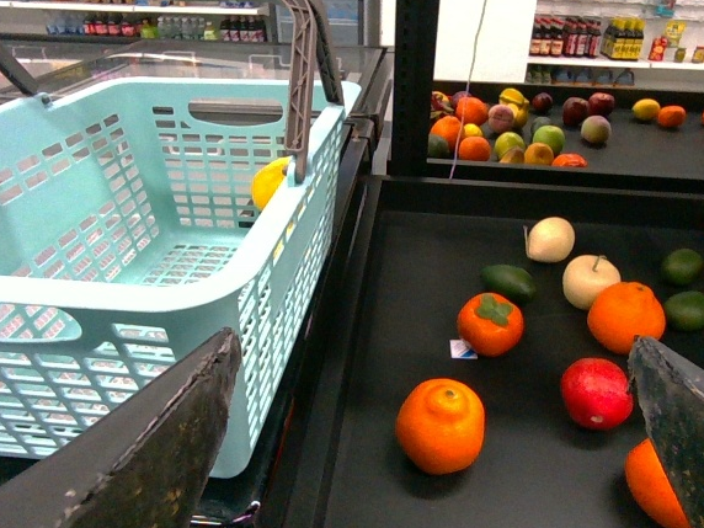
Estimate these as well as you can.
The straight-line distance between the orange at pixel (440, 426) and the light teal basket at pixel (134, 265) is 36.7 centimeters.
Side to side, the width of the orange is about 9.1 centimeters.
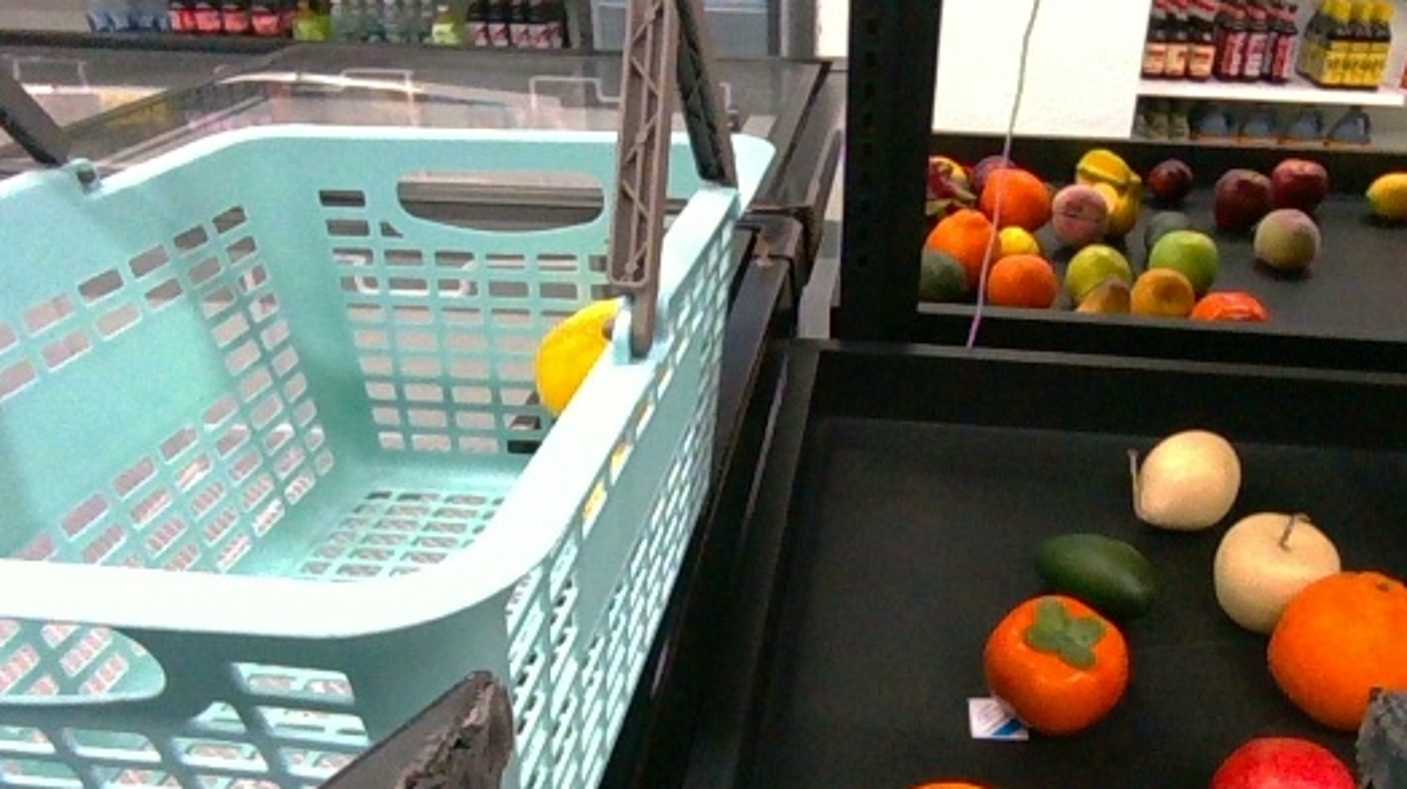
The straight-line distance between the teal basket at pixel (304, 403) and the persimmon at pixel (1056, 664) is 44.2 centimeters.
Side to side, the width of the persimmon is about 8.4 centimeters.
